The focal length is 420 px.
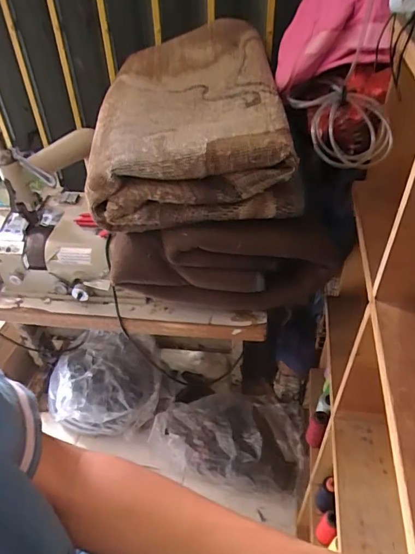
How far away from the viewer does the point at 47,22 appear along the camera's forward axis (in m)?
1.016

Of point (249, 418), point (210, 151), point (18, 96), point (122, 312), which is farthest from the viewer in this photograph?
point (249, 418)

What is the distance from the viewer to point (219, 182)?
2.294 feet

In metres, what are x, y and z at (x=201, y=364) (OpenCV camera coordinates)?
(-0.024, 0.333, 1.601)

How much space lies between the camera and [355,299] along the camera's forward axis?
102.1cm

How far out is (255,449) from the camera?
1.248 meters

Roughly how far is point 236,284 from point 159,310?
209mm

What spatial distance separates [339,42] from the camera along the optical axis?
30.34 inches

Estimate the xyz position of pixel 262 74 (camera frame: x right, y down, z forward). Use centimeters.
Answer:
(10.7, -39.4, 81.8)

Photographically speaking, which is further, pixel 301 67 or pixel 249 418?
pixel 249 418

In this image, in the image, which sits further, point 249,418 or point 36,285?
point 249,418

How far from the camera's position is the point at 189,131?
2.427ft

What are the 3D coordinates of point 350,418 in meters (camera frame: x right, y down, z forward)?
(0.268, 0.266, 0.791)

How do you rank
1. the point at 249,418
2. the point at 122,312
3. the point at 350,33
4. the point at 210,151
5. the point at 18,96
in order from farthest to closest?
the point at 249,418 → the point at 18,96 → the point at 122,312 → the point at 350,33 → the point at 210,151

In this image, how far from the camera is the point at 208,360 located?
5.286 feet

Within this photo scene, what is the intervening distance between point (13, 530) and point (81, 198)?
84.1 cm

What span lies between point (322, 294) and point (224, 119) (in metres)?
0.536

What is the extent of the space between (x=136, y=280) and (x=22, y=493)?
0.543 m

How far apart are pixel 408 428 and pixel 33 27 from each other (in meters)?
1.159

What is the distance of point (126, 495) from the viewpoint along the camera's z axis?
33.5cm

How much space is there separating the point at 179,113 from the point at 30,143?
64.2 cm

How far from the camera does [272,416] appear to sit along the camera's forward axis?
134.3cm

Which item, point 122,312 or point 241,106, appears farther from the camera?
point 122,312
